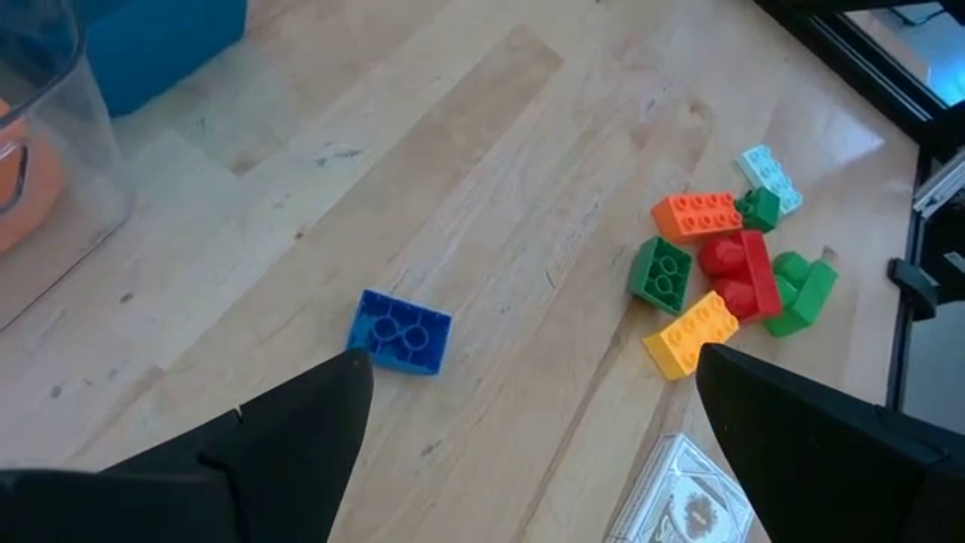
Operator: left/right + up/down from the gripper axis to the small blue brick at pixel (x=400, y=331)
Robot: It's 55mm left and 56mm down.
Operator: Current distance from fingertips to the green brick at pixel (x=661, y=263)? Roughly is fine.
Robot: approx 243mm
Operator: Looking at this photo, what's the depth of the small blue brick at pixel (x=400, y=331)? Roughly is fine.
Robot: Somewhere near 250mm.
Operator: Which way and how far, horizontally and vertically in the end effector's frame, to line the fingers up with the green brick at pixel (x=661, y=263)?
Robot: You'd move 106mm right and 48mm down.
